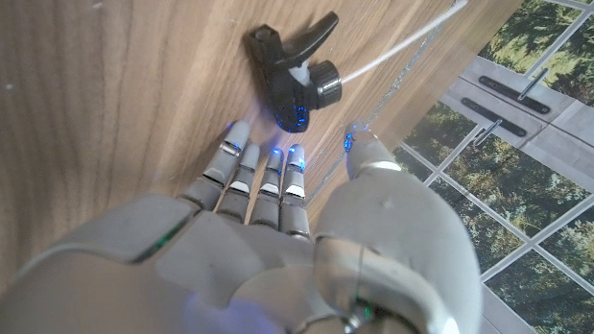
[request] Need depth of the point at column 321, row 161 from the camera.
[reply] 31.5 cm
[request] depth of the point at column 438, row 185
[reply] 48.5 cm
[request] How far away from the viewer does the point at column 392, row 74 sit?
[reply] 27.7 cm
